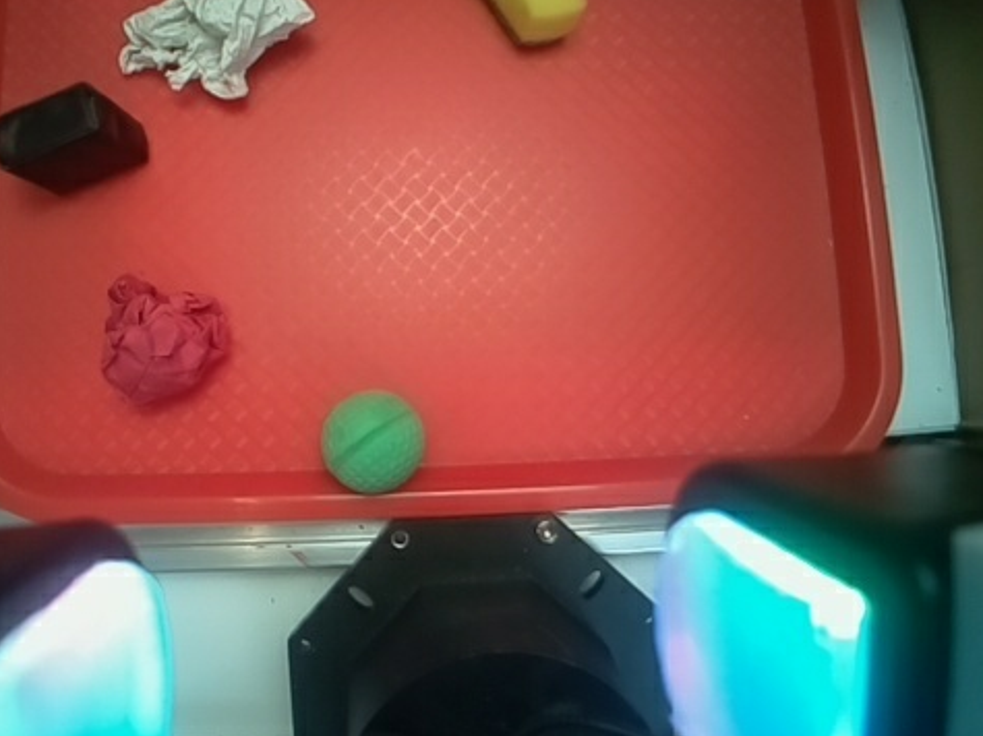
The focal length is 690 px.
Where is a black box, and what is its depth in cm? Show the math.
Pixel: (67, 139)
Edge pixels: (1, 167), (130, 117)
Span in pixels = sqrt((130 - 1)^2 + (167 - 117)^2) = 138 px
Physical span: about 5.3 cm
Depth = focal length * physical span / span in pixels = 690 * 5.3 / 138 = 26.5 cm
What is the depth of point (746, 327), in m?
0.294
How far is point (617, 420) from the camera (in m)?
0.289
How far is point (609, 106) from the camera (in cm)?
30.2
